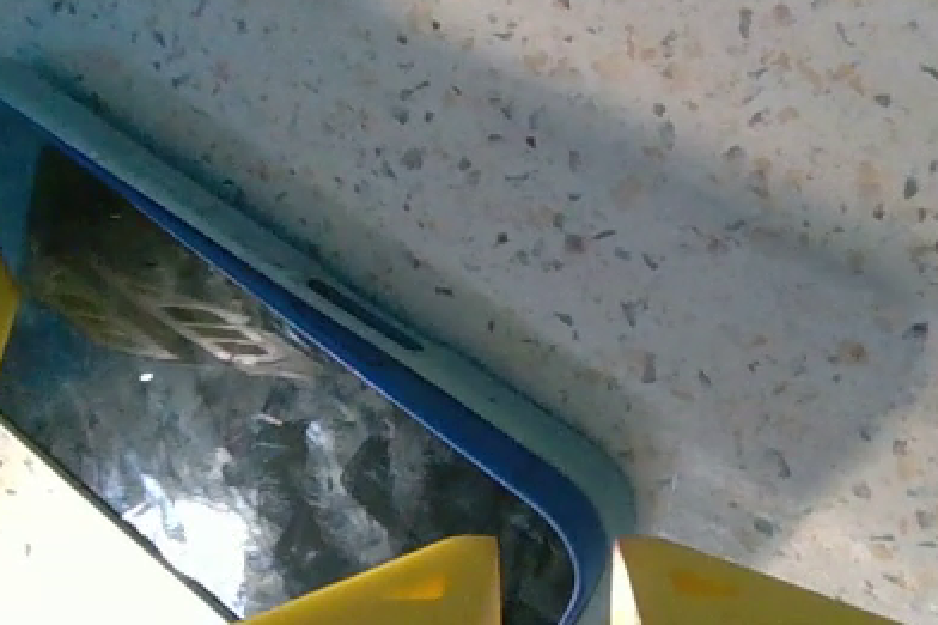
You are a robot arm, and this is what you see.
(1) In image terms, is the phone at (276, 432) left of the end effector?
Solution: Yep.
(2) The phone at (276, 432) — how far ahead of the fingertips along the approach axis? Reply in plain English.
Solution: Around 62 millimeters forward.
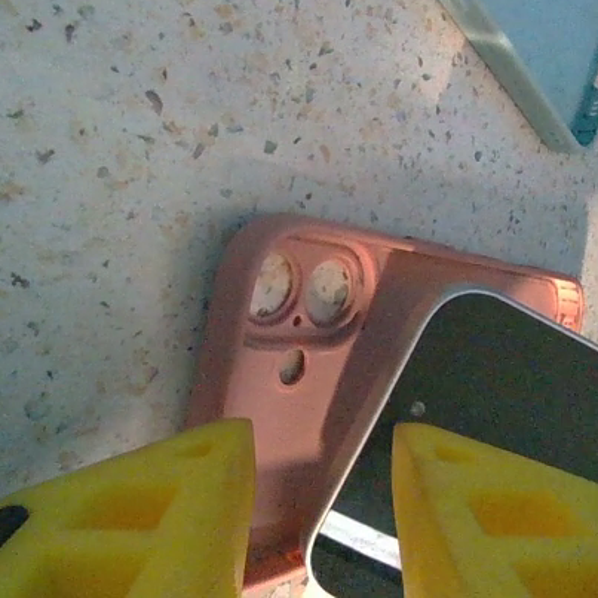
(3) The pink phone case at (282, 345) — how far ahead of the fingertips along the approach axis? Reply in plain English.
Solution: Around 30 millimeters forward.
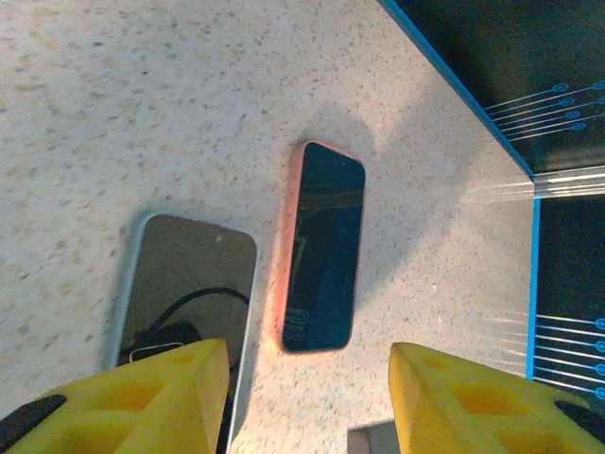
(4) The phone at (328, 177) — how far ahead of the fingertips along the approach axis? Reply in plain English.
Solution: Around 190 millimeters forward.
